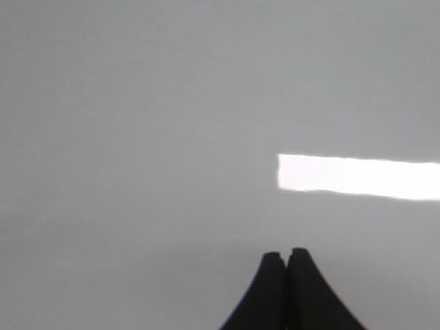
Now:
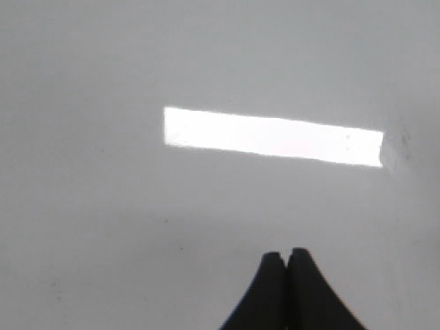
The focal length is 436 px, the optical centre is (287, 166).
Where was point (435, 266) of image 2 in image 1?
out of view
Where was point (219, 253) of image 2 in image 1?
out of view
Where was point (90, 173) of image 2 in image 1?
hidden
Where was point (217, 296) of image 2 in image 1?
out of view
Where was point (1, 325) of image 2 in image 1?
out of view
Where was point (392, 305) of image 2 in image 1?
out of view
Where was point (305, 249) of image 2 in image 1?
on the gripper
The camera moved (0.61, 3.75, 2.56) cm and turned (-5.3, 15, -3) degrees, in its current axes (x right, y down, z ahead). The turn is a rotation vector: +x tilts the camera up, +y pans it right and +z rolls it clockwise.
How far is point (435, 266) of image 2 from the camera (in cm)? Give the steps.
Same point in image 1: out of view, so can't triangulate
Depth by eye ~ 20.0 cm
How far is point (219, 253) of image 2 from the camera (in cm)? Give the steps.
Same point in image 1: out of view, so can't triangulate
Depth by eye ~ 18.3 cm
